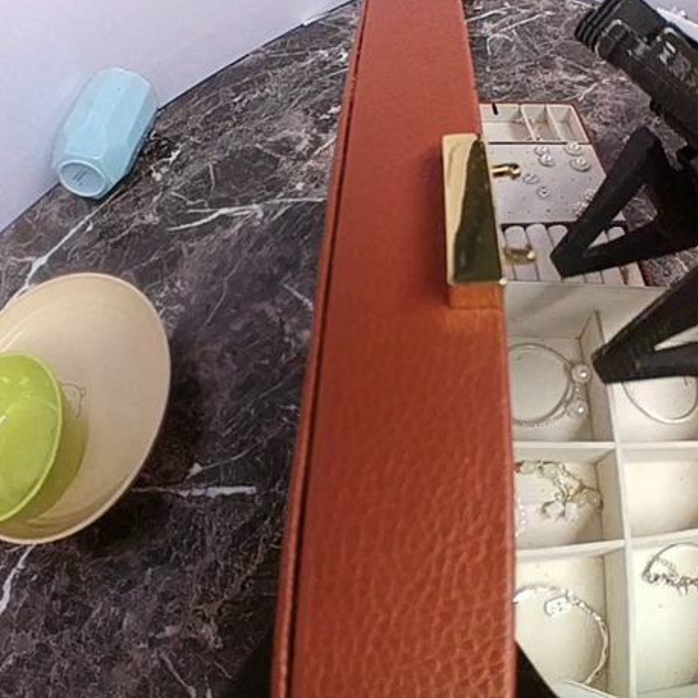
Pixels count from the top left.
I need the approach-axis distance from the fingertips to the plate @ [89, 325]. Report lengths in cm. Tell me briefly.
=> About 25.4cm along the axis.
I need the approach-axis distance from the fingertips to the green bowl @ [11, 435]. Report lengths in cm. Tell me briefly.
=> About 17.7cm along the axis.
How far up or down in the gripper frame must the TCP shift to be aligned with the reddish-brown case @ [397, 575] (cm)? Tell me briefly.
=> Target offset 3.5cm up.
Where is the plate left-right relative to the gripper fingers, and how far (cm)? Tell me briefly.
=> For the plate: 21.2cm to the left.
Should the hand be moved left or right to match up with the green bowl? Tell me briefly.
=> For the green bowl, it's left.
